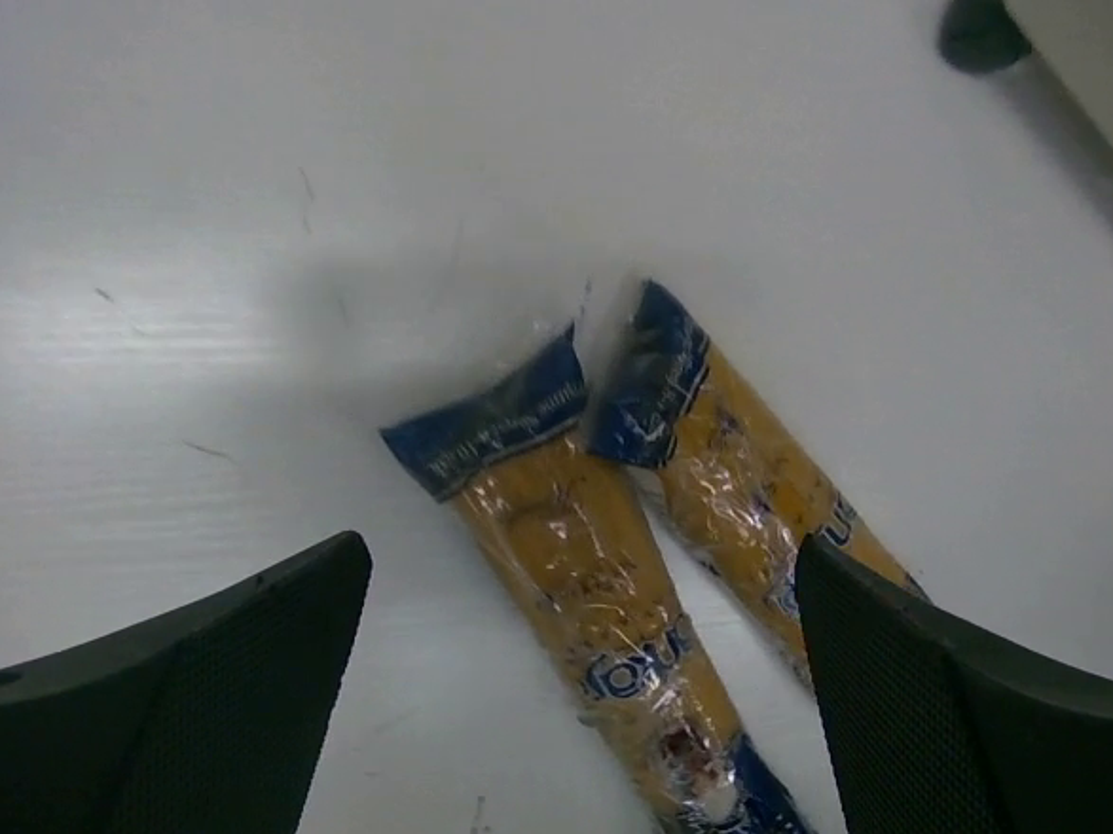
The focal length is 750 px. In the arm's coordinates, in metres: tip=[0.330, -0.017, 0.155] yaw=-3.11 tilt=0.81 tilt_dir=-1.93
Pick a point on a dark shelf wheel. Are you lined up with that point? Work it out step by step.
Dark shelf wheel: at (983, 38)
Spot straight below the gripper: (465, 461)
Gap right in the picture ≈ 0.228 m
Gap up in the picture ≈ 0.173 m
Picture right, in the arm's axes = (cos(yaw), sin(yaw)) = (cos(-3.11), sin(-3.11)) = (-1.000, -0.032)
Picture up, in the arm's axes = (-sin(yaw), cos(yaw)) = (0.032, -1.000)
Move = gap right * picture right + gap up * picture up = 0.228 * (-1.000, -0.032) + 0.173 * (0.032, -1.000) = (-0.222, -0.180) m
Goal = tip + move = (0.330, -0.017) + (-0.222, -0.180) = (0.108, -0.197) m
Distance to move = sqrt((-0.222)^2 + (-0.180)^2) = 0.286 m
Lined up (within 0.02 m)? 0.286 >= 0.02, so no
